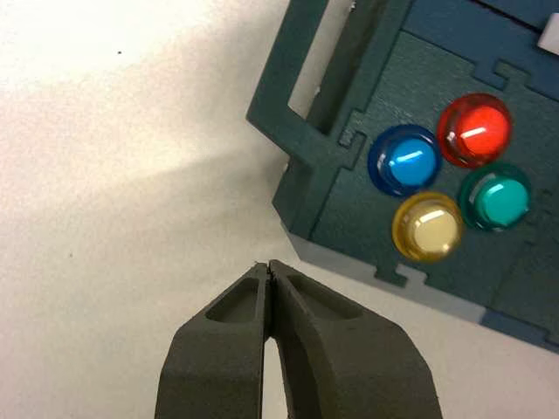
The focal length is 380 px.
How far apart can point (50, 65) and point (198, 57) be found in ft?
0.31

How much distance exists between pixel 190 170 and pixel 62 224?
0.10 meters

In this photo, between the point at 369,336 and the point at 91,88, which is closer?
the point at 369,336

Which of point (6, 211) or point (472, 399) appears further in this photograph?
point (472, 399)

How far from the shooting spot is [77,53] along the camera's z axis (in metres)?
0.23

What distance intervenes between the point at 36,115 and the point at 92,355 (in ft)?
0.58

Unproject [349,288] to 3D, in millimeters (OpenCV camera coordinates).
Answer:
(50, 58, 282)

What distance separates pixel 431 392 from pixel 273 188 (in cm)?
19.9

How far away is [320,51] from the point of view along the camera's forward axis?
245 mm

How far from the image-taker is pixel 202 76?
0.24 metres

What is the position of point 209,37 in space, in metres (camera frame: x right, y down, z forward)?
(-0.045, -0.110, 0.238)

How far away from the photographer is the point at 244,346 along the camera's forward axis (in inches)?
3.02

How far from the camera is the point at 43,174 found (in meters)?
0.24

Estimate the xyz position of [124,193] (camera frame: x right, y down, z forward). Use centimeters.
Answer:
(-10.6, -1.1, 25.0)

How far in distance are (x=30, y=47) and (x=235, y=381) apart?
0.834 ft

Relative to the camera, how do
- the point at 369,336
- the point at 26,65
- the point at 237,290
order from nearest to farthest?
1. the point at 369,336
2. the point at 237,290
3. the point at 26,65

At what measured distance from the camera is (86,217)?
0.25 meters

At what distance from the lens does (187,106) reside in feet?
0.80

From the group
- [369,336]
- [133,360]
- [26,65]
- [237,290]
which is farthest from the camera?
[133,360]

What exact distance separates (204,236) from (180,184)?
4.0cm

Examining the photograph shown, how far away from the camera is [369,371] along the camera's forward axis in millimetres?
72

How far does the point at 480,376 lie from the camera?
0.32m

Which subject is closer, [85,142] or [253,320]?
[253,320]
